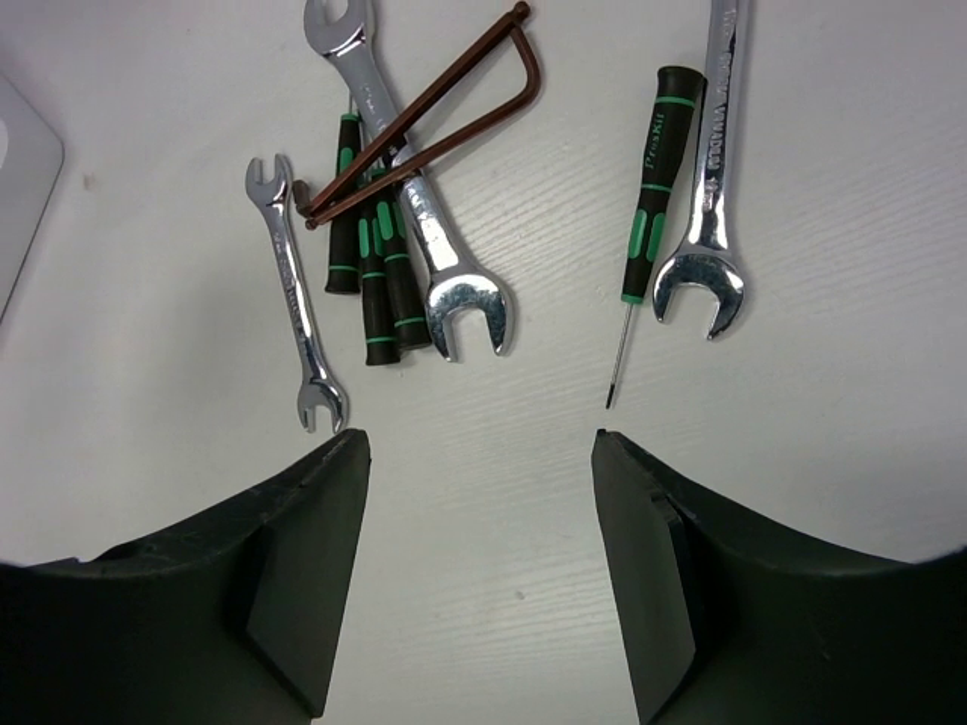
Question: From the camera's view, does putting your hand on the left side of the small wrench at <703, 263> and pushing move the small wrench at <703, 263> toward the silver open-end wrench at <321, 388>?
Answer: no

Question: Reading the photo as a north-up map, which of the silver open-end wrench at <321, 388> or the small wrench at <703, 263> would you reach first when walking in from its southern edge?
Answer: the silver open-end wrench

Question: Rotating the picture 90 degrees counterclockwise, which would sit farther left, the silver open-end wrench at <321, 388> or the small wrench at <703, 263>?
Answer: the small wrench

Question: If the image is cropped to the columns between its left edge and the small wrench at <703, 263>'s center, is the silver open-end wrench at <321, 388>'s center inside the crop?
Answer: yes

